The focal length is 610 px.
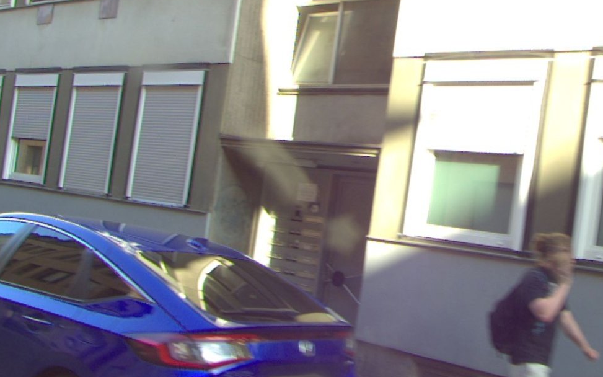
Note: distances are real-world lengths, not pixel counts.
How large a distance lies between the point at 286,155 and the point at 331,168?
55 cm

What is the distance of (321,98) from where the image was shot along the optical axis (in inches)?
299

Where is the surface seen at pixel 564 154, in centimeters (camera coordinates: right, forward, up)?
(215, 478, 28)

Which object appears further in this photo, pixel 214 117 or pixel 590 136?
pixel 214 117

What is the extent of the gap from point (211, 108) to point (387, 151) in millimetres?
2631

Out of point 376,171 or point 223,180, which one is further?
point 223,180

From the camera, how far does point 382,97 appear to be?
703 cm

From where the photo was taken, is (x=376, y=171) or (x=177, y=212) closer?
(x=376, y=171)

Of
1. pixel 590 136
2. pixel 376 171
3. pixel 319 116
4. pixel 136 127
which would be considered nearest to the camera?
pixel 590 136

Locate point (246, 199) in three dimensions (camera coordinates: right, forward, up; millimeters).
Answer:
(-658, 7848, -137)

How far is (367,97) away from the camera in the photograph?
23.5 ft

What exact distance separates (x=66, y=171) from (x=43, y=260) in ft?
18.4

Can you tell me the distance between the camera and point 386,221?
19.2 ft

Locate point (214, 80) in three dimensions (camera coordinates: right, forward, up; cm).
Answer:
(-99, 772, 123)

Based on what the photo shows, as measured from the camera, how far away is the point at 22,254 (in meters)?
4.11

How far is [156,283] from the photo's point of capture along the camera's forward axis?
3.40 metres

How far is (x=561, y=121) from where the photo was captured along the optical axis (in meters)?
4.83

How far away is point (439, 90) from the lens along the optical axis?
5.70 meters

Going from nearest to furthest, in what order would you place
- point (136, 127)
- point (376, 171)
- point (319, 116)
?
point (376, 171) < point (319, 116) < point (136, 127)

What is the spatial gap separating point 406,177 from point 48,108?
6.45 m

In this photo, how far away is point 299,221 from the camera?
767 cm

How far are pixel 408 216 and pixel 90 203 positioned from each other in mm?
5115

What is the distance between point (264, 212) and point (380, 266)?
8.08 ft
